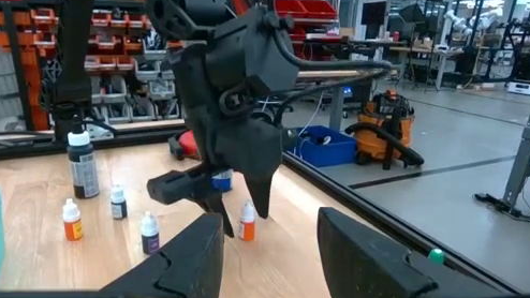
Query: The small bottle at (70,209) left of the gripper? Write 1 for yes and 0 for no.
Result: 1
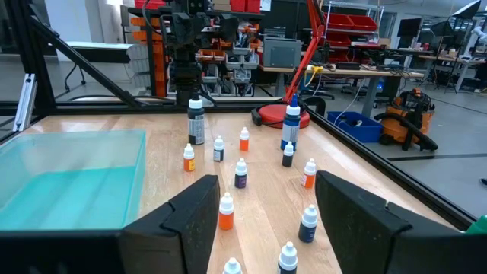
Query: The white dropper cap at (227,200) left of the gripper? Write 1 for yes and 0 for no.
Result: 1
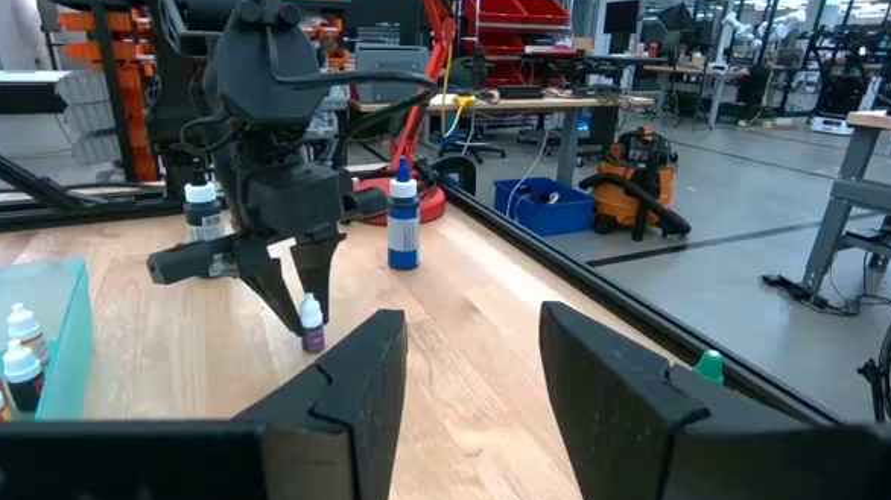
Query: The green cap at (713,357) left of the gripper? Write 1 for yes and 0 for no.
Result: 0
